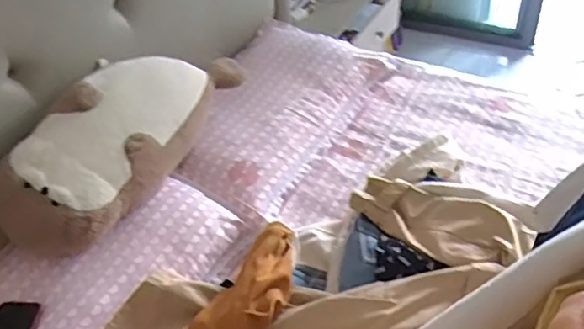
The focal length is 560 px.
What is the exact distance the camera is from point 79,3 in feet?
3.57

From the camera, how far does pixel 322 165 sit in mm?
1346

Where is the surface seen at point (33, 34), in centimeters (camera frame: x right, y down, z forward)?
(-47.6, -24.0, 103.7)

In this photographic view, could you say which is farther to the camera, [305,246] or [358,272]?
[305,246]

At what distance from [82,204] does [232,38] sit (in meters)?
0.80

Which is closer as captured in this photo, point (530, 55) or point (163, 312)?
point (163, 312)

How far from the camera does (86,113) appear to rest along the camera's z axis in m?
1.05

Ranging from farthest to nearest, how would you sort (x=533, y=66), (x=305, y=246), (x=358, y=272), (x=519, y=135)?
1. (x=533, y=66)
2. (x=519, y=135)
3. (x=305, y=246)
4. (x=358, y=272)

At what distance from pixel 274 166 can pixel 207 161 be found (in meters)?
0.15

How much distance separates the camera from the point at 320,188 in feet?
4.30

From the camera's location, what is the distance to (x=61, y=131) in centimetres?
102.4

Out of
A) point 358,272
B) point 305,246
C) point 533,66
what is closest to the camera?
point 358,272

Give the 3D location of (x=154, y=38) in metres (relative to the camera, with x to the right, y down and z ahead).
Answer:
(-0.350, -0.321, 1.435)

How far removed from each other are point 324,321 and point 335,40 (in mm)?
896

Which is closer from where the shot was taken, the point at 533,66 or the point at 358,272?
the point at 358,272

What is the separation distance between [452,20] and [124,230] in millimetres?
2014

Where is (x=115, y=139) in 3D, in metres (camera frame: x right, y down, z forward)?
(-0.330, -0.047, 1.055)

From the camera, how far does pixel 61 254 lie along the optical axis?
1.01m

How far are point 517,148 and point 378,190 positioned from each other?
46.7cm

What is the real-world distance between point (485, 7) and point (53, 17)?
200.2 cm

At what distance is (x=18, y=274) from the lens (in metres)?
1.04

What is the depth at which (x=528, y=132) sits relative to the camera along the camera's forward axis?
1362mm

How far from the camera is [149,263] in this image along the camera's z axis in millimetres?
1060
